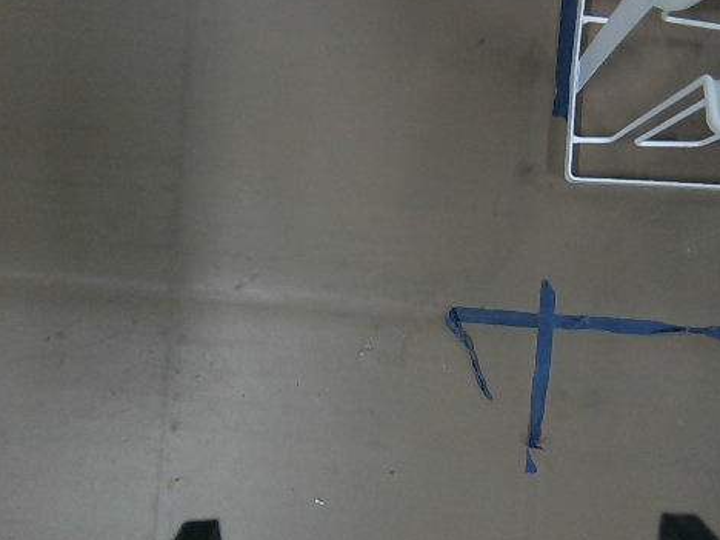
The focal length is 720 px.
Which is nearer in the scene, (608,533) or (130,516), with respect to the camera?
(608,533)

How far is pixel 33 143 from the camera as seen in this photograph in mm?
505

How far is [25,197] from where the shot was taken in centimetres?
50.6

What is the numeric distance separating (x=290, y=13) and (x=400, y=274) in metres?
0.193

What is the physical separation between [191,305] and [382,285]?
0.132 m

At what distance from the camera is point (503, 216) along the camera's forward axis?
1.556ft

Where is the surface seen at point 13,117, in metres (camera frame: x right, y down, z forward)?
(-0.241, -0.106, 0.507)

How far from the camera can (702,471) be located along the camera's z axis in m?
0.462

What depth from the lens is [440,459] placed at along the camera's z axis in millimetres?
478

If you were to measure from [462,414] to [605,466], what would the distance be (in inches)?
3.94

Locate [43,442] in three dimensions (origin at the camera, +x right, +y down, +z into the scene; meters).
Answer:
(-0.220, 0.120, 0.505)

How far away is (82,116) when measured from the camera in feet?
1.646

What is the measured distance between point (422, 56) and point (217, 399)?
271mm

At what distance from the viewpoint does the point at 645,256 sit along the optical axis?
465 millimetres

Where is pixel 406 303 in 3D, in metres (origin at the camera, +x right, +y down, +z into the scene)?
(0.032, 0.023, 0.480)

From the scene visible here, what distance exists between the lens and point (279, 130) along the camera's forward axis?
489 millimetres

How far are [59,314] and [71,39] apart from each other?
0.627ft

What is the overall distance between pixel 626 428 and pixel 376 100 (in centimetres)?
27.5

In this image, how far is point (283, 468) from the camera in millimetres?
488
